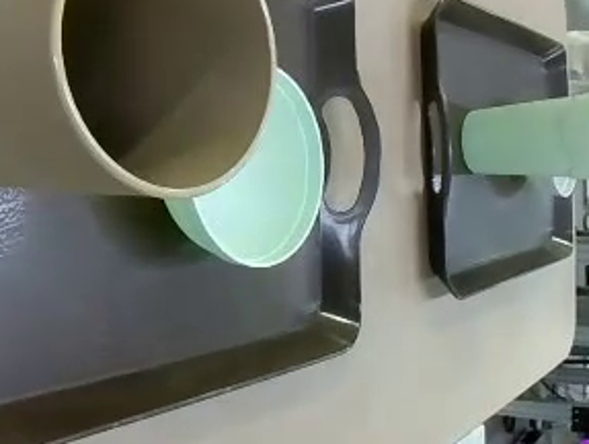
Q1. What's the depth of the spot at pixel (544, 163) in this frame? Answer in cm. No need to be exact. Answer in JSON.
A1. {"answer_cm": 67}

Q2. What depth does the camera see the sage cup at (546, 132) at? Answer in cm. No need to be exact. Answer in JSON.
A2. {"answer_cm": 66}

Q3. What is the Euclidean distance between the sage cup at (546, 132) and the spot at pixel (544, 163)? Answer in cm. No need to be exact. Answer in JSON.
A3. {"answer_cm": 3}

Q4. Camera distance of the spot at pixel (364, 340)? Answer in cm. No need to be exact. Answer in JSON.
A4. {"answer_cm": 59}

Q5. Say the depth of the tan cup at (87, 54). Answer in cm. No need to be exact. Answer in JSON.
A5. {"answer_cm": 30}

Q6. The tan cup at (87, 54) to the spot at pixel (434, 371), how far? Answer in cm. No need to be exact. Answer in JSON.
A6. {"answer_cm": 50}

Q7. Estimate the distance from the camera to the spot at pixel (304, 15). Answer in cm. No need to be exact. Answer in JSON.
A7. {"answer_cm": 53}

